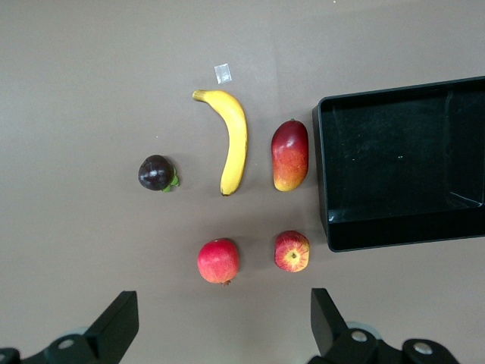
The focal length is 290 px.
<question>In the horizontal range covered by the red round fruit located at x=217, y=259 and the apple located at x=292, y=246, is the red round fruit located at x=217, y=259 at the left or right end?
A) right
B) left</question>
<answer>B</answer>
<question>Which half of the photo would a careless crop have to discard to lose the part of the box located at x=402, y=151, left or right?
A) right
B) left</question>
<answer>A</answer>
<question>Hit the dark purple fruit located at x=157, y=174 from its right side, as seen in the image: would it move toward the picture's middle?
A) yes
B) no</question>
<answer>B</answer>
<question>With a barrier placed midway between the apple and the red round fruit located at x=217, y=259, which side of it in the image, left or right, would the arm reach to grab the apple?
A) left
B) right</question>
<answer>B</answer>
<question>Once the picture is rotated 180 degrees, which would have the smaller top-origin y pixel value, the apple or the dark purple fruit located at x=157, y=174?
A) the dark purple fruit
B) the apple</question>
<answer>B</answer>
